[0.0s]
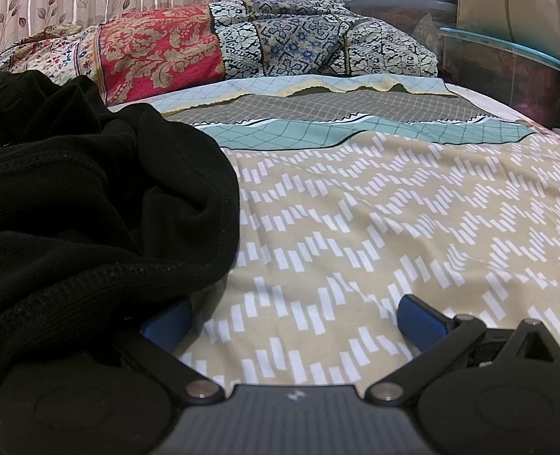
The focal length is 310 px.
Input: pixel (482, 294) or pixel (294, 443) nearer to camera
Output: Pixel (294, 443)
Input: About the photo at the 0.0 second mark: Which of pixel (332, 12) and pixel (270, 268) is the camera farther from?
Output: Pixel (332, 12)
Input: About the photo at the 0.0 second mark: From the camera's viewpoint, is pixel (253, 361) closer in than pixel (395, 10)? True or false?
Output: True
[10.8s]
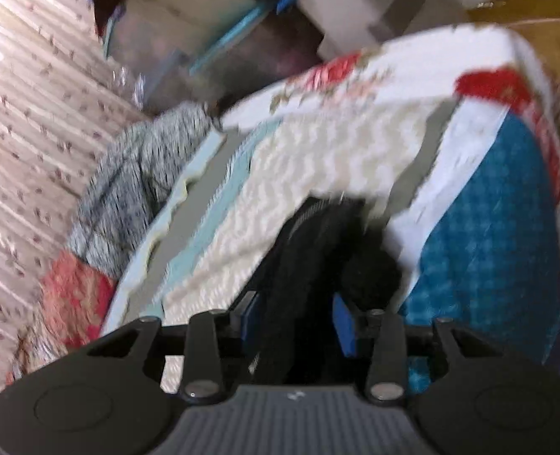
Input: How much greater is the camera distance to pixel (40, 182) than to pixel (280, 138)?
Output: Roughly 70.1 centimeters
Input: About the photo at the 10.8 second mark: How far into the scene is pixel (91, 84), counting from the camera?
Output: Roughly 115.3 centimeters
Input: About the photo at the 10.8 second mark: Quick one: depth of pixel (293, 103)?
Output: Roughly 46.0 centimeters
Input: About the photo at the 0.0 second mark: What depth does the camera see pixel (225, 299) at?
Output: Roughly 14.0 centimeters
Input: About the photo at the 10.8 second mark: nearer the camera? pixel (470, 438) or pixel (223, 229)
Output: Pixel (470, 438)
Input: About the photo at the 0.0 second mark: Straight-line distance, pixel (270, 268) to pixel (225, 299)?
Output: Roughly 2.9 centimeters
